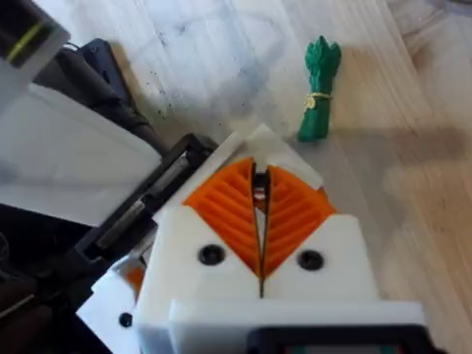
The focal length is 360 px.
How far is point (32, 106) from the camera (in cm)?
15.2
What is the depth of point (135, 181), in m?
0.209
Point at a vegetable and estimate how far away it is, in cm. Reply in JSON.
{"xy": [319, 88], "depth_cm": 35.4}
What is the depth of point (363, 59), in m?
0.362
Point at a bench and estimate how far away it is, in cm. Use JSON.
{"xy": [405, 187], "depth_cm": 36.3}
